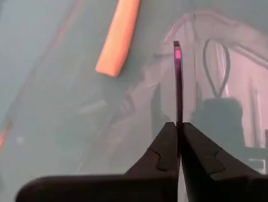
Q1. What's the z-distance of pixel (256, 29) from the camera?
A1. 141 mm

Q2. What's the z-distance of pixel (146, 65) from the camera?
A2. 171 mm

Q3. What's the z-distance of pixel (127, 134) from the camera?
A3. 173 mm

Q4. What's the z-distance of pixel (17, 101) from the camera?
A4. 223 mm

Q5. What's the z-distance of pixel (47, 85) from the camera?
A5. 209 mm

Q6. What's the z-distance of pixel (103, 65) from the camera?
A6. 170 mm

